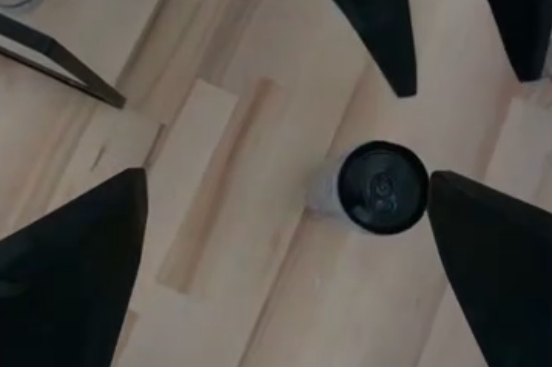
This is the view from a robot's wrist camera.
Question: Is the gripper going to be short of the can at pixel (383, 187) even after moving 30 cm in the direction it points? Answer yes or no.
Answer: no

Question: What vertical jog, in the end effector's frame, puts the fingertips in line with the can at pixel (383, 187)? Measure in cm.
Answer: down: 8.5 cm

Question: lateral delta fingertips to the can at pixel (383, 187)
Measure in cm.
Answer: right: 6.4 cm

